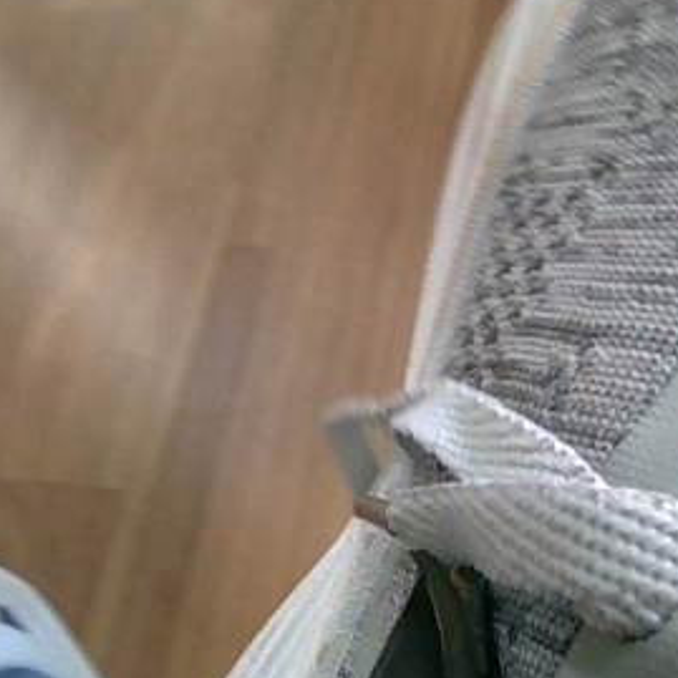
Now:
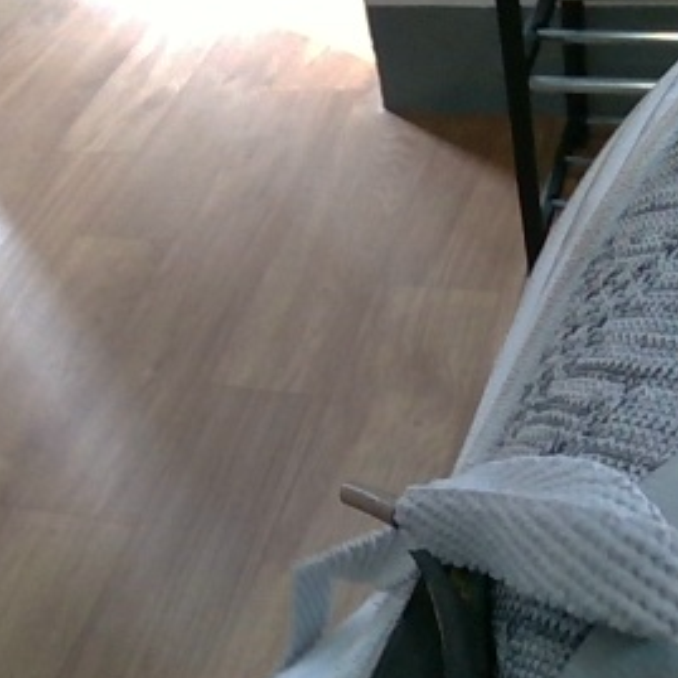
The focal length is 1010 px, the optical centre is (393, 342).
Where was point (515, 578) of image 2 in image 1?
on the gripper
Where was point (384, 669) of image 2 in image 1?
on the gripper
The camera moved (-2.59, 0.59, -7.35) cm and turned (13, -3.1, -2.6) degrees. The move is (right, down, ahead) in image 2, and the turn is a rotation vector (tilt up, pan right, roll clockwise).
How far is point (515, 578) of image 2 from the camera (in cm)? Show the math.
Same point in image 1: it moves with the camera, so can't triangulate
Estimated depth ≈ 7.6 cm
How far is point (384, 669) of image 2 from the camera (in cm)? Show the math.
Same point in image 1: it moves with the camera, so can't triangulate
Estimated depth ≈ 7.2 cm
